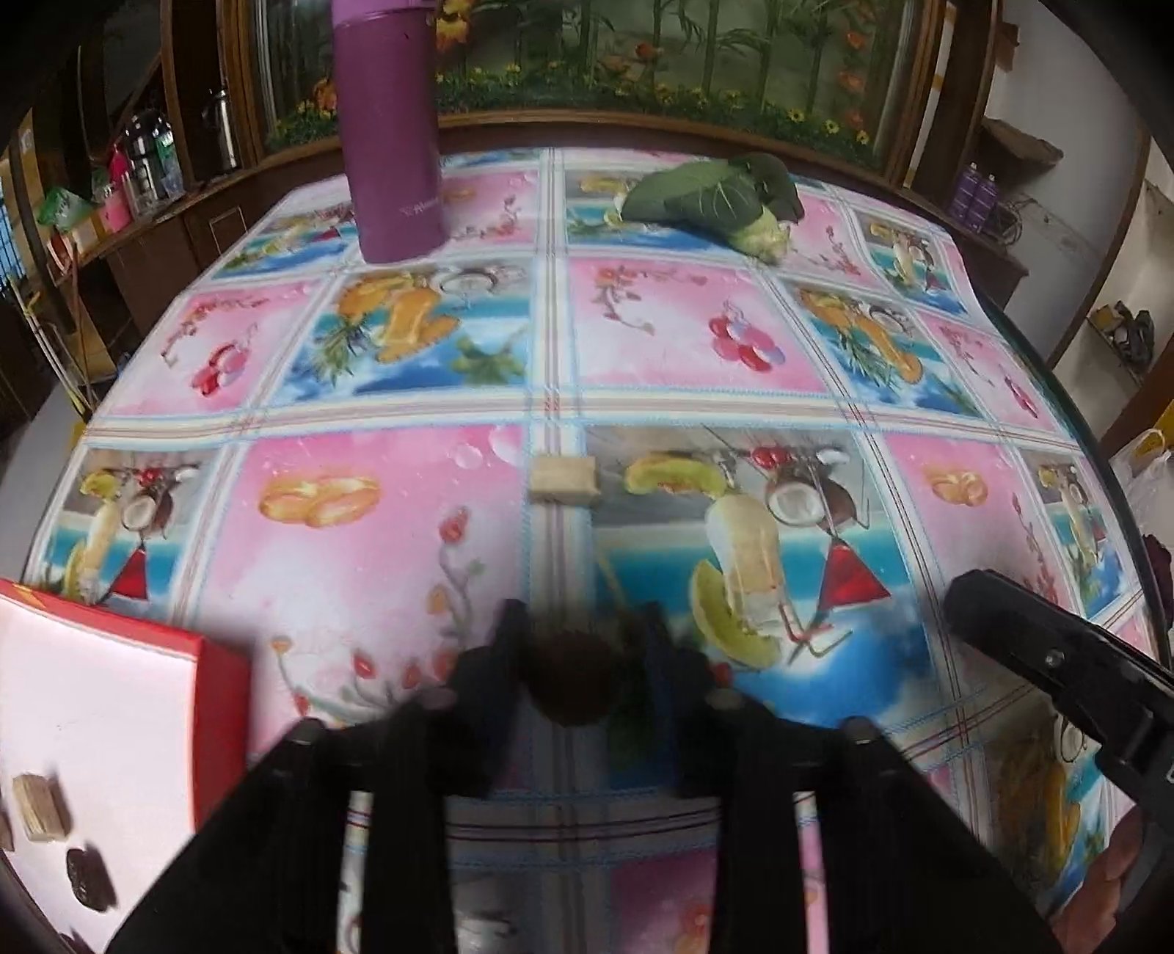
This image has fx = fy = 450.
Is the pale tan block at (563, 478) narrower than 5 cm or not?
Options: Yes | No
Yes

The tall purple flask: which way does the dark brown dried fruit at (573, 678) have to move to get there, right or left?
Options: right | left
left

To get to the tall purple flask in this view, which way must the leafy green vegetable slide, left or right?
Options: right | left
left

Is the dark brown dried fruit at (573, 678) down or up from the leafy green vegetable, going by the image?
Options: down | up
down

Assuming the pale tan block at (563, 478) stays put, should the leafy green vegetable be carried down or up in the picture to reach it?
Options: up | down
down

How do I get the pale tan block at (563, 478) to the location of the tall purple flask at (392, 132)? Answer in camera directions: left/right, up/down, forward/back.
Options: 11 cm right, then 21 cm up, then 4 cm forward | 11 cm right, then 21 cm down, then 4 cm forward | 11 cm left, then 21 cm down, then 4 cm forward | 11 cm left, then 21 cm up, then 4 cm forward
11 cm left, then 21 cm up, then 4 cm forward

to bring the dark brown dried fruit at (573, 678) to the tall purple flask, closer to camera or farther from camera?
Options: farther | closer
farther

